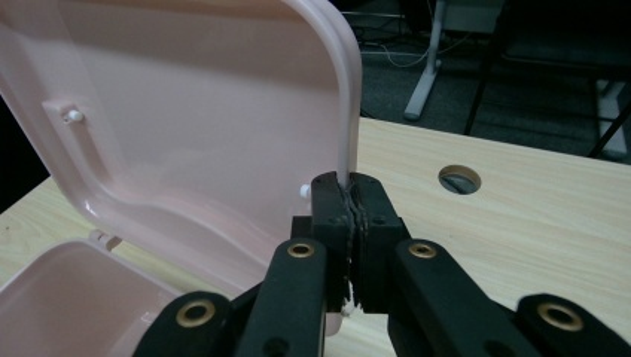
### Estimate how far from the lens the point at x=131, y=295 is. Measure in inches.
approximately 11.4 inches

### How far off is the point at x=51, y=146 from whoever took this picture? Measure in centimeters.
approximately 21.2 centimeters

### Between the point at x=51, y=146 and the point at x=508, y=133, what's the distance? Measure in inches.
approximately 58.6 inches

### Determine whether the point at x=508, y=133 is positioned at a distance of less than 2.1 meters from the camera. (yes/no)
yes

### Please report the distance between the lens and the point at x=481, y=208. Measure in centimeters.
approximately 36.4 centimeters

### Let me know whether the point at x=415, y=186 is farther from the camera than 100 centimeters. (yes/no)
no

